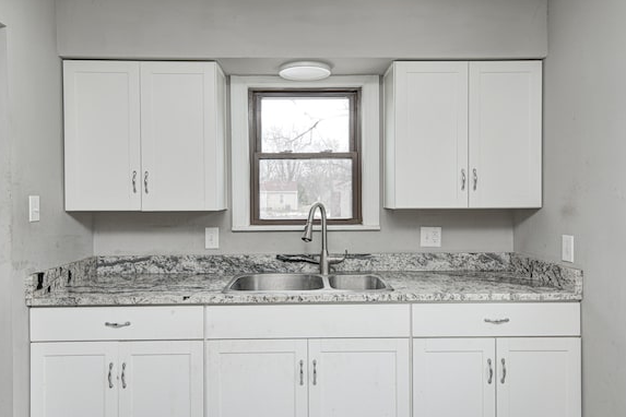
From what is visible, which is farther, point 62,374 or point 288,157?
point 288,157

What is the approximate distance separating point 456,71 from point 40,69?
209 centimetres

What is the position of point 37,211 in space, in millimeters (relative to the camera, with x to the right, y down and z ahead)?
(-1298, 13, 2057)

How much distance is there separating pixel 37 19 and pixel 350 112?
1.71 metres

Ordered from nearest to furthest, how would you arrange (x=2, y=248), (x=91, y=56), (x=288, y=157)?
(x=2, y=248)
(x=91, y=56)
(x=288, y=157)

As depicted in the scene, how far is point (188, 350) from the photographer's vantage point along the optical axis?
202 cm

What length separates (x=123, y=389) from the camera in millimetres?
2009

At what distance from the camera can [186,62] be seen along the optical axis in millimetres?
2310

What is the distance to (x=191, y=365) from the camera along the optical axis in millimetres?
2023

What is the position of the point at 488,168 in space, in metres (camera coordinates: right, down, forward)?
(0.94, -0.21, 2.35)

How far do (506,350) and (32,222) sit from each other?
2276mm

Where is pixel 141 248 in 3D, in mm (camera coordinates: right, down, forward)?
(-1041, 242, 2654)

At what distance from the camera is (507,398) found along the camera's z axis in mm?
2052

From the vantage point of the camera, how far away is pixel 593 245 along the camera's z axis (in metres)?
1.95

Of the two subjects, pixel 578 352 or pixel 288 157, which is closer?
pixel 578 352

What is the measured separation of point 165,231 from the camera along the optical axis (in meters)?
2.66

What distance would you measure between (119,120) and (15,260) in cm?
85

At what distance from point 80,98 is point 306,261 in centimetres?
152

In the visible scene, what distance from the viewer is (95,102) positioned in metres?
2.30

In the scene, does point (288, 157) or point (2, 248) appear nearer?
point (2, 248)

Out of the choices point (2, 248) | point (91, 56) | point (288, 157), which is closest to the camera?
point (2, 248)

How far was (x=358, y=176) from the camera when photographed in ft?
8.99

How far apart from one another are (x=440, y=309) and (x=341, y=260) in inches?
27.7
